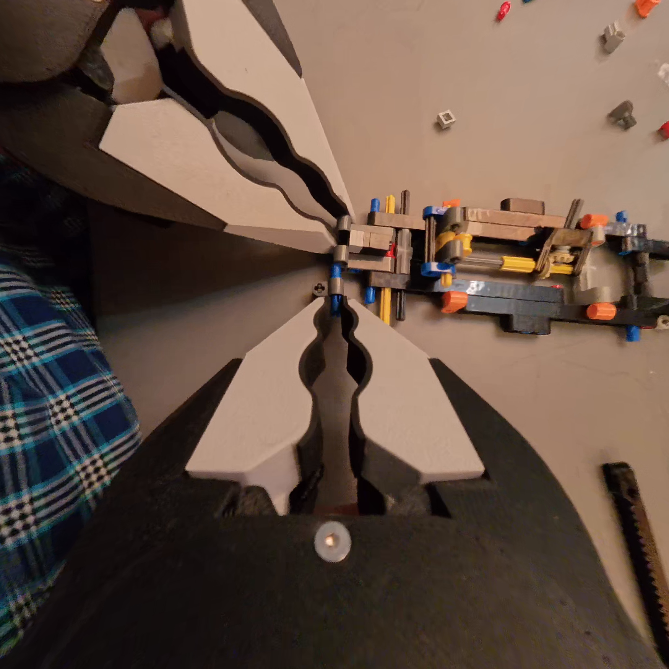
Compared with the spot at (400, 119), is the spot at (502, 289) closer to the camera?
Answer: Yep.
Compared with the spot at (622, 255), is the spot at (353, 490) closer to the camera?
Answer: Yep.
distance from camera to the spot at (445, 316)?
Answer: Approximately 16.0 centimetres.
